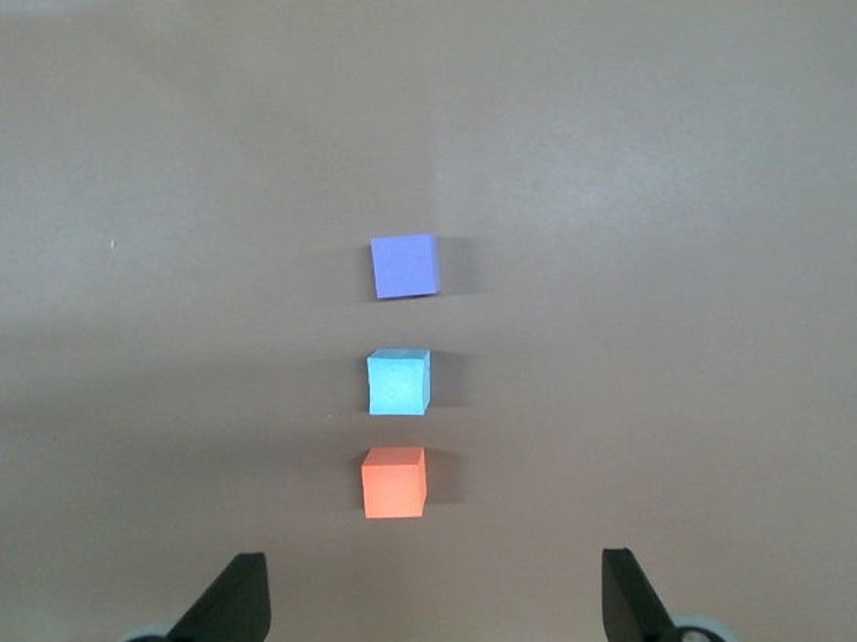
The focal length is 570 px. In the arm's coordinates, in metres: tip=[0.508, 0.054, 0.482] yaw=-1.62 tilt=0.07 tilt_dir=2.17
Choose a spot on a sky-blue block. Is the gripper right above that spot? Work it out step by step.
Sky-blue block: at (399, 373)
Where the gripper would land: (484, 338)
Offset right in the image ≈ -0.087 m
Offset up in the image ≈ -0.028 m
Image right, in the arm's axes = (cos(yaw), sin(yaw)) = (cos(-1.62), sin(-1.62)) = (-0.049, -0.999)
Image up, in the arm's axes = (-sin(yaw), cos(yaw)) = (0.999, -0.049)
Move = offset right × image right + offset up × image up = -0.087 × (-0.049, -0.999) + (-0.028) × (0.999, -0.049) = (-0.024, 0.088) m
New position = tip + move = (0.508, 0.054) + (-0.024, 0.088) = (0.484, 0.142) m
Distance to move = √((-0.024)² + 0.088²) = 0.091 m
Lined up (within 0.02 m)? 0.091 ≥ 0.02, so no
